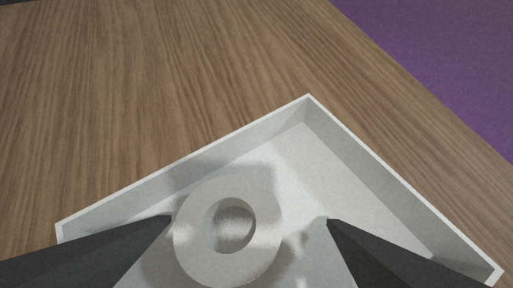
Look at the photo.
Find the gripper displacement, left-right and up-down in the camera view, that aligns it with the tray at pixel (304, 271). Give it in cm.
3.3 cm right and 3.0 cm down in the gripper's own frame.
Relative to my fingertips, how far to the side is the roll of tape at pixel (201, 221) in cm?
Maybe 2.7 cm left.
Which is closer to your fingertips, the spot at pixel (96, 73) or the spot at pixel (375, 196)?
Nearer: the spot at pixel (375, 196)
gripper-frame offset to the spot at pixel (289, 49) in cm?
About 3.7 cm right, 15.6 cm up and 12.6 cm forward.
